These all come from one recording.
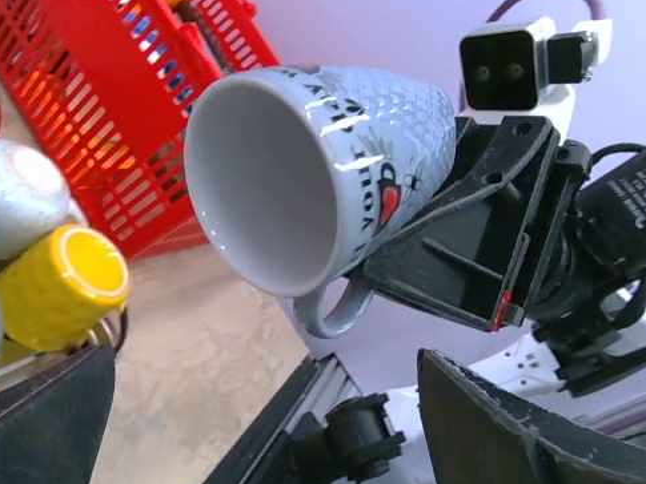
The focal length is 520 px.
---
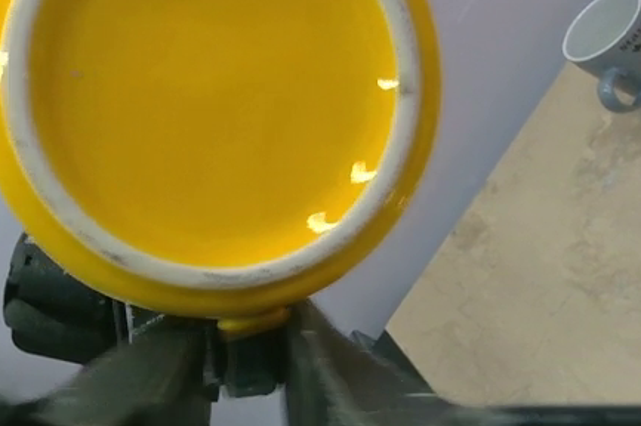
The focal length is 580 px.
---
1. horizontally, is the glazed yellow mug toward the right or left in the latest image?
Left
